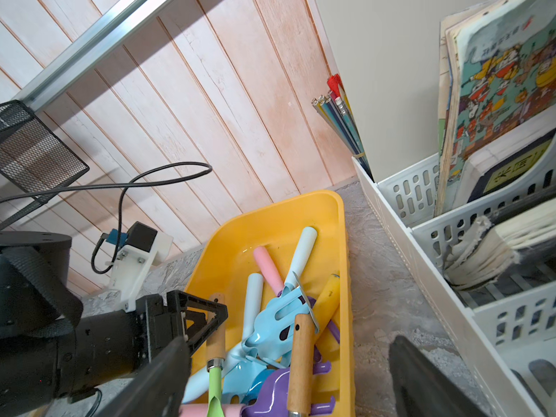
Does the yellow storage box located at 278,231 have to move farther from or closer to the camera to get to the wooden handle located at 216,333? Closer
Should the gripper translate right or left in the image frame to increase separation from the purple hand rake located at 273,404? Right
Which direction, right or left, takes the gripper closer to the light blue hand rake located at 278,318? Left
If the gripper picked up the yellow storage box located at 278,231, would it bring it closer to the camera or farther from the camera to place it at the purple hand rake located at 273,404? Closer
